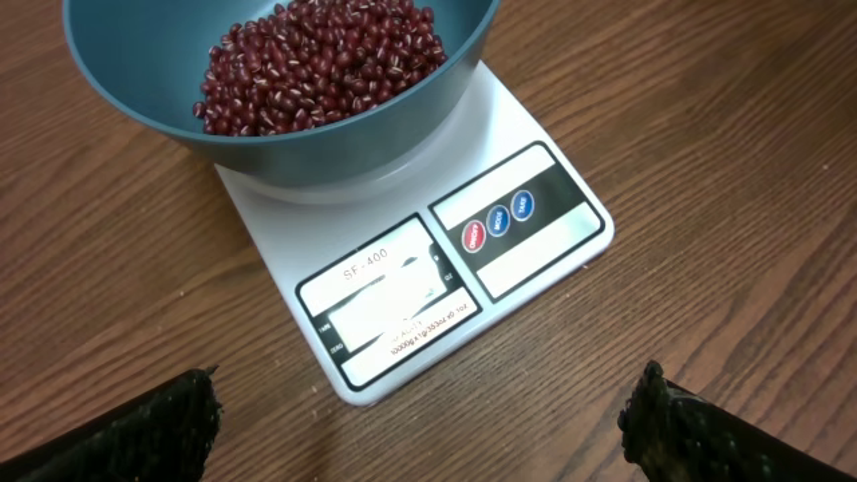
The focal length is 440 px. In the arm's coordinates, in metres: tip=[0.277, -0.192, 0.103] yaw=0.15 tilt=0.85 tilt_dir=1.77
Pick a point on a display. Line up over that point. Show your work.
Display: pixel (388, 299)
Spot straight below the gripper: (441, 410)
Gap right in the picture ≈ -0.023 m
Gap up in the picture ≈ 0.047 m
Picture right, in the arm's axes = (cos(yaw), sin(yaw)) = (cos(0.15), sin(0.15)) = (0.989, 0.149)
Picture up, in the arm's axes = (-sin(yaw), cos(yaw)) = (-0.149, 0.989)
Move = gap right * picture right + gap up * picture up = -0.023 * (0.989, 0.149) + 0.047 * (-0.149, 0.989) = (-0.030, 0.043) m
Target = tip + move = (0.277, -0.192) + (-0.030, 0.043) = (0.247, -0.149) m
Distance to move = sqrt((-0.030)^2 + 0.043^2) = 0.052 m
Lined up before the move (within 0.02 m)? 0.052 >= 0.02, so no
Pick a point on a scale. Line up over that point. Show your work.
Scale: pixel (409, 252)
Spot straight below the gripper: (441, 410)
Gap right in the picture ≈ -0.014 m
Gap up in the picture ≈ 0.069 m
Picture right, in the arm's axes = (cos(yaw), sin(yaw)) = (cos(0.15), sin(0.15)) = (0.989, 0.149)
Picture up, in the arm's axes = (-sin(yaw), cos(yaw)) = (-0.149, 0.989)
Move = gap right * picture right + gap up * picture up = -0.014 * (0.989, 0.149) + 0.069 * (-0.149, 0.989) = (-0.024, 0.066) m
Target = tip + move = (0.277, -0.192) + (-0.024, 0.066) = (0.253, -0.126) m
Distance to move = sqrt((-0.024)^2 + 0.066^2) = 0.070 m
Lined up before the move (within 0.02 m)? 0.070 >= 0.02, so no
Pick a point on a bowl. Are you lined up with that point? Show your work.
Bowl: pixel (141, 40)
Spot straight below the gripper: (441, 410)
Gap right in the picture ≈ -0.128 m
Gap up in the picture ≈ 0.147 m
Picture right, in the arm's axes = (cos(yaw), sin(yaw)) = (cos(0.15), sin(0.15)) = (0.989, 0.149)
Picture up, in the arm's axes = (-sin(yaw), cos(yaw)) = (-0.149, 0.989)
Move = gap right * picture right + gap up * picture up = -0.128 * (0.989, 0.149) + 0.147 * (-0.149, 0.989) = (-0.148, 0.126) m
Target = tip + move = (0.277, -0.192) + (-0.148, 0.126) = (0.129, -0.066) m
Distance to move = sqrt((-0.148)^2 + 0.126^2) = 0.194 m
Lined up (within 0.02 m)? 0.194 >= 0.02, so no
